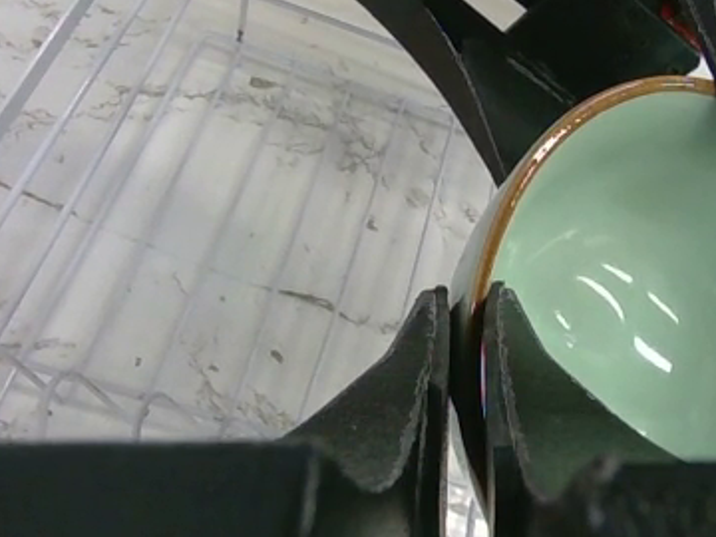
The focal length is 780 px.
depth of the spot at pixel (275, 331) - 37.6 centimeters
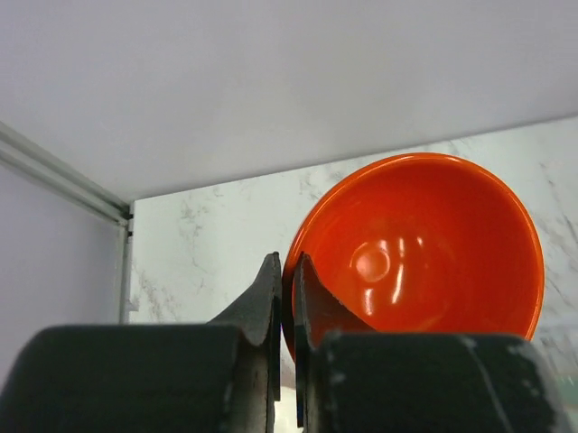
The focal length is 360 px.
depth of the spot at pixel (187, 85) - 35.7 centimeters
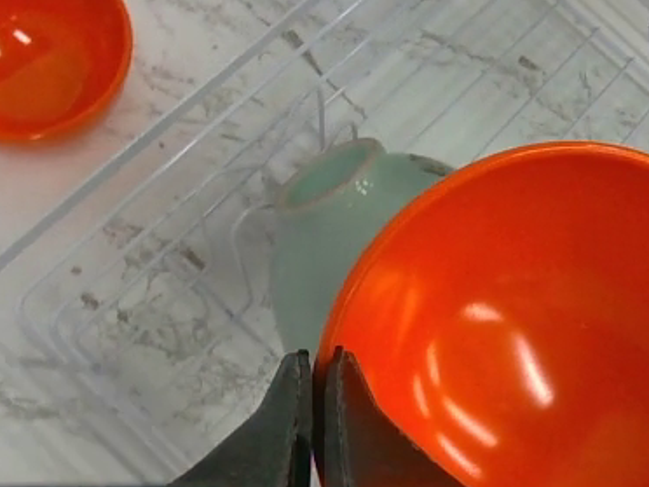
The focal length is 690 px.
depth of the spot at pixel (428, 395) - 17.4 centimeters
